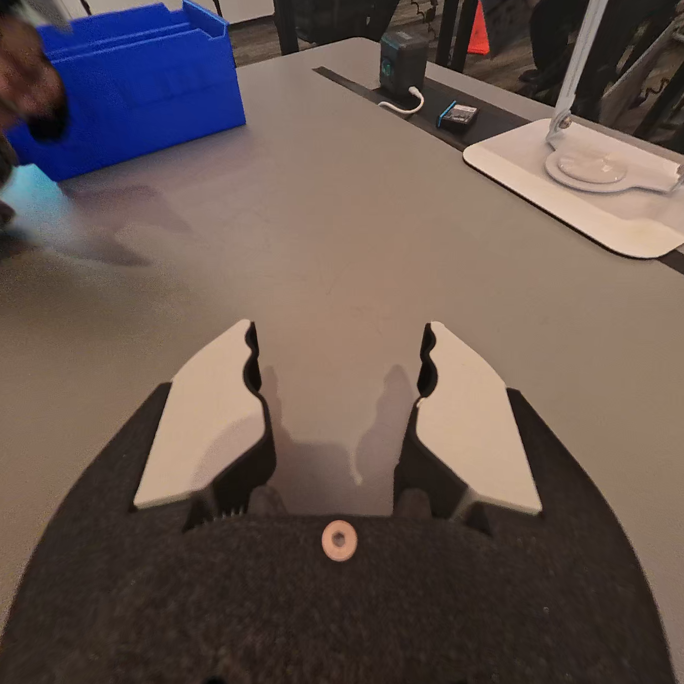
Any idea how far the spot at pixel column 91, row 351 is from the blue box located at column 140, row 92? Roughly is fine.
approx. 13in
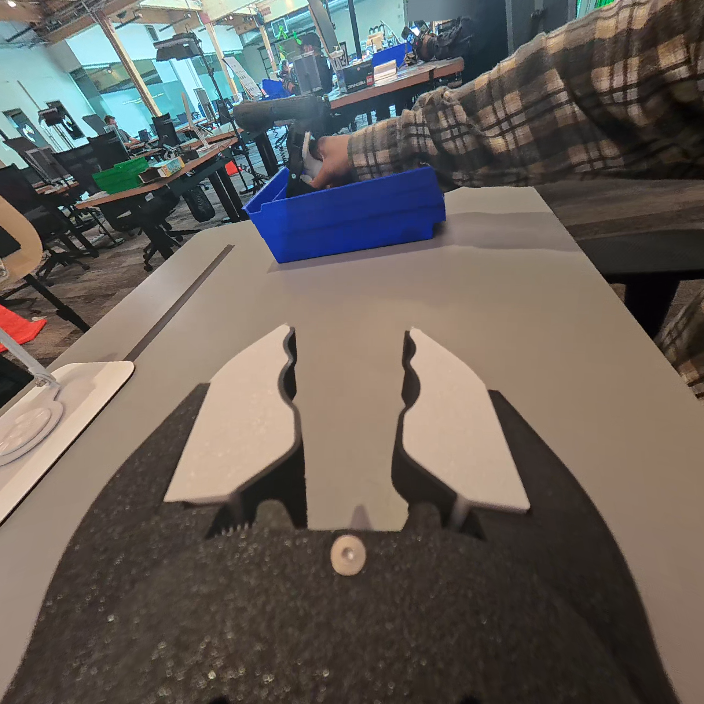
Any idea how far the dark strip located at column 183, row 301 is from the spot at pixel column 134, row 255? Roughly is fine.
approx. 145in
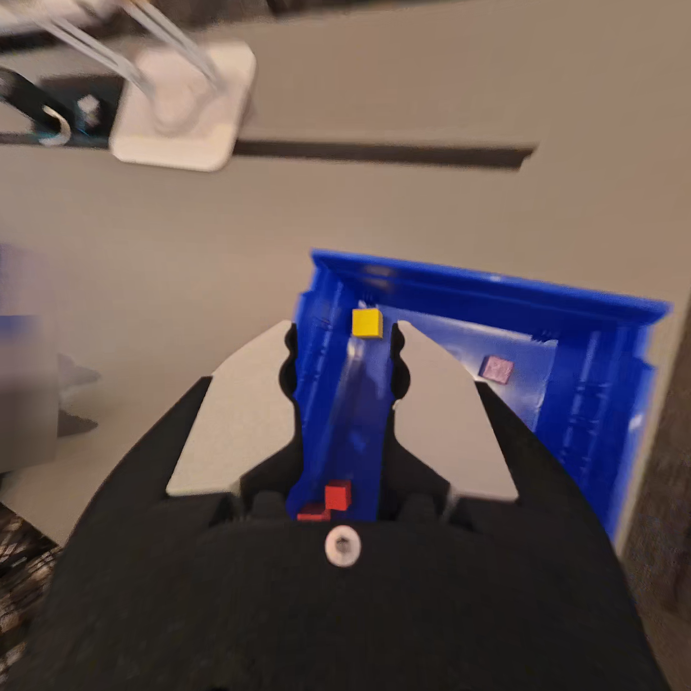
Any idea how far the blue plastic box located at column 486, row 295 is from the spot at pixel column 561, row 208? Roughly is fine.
approx. 6in
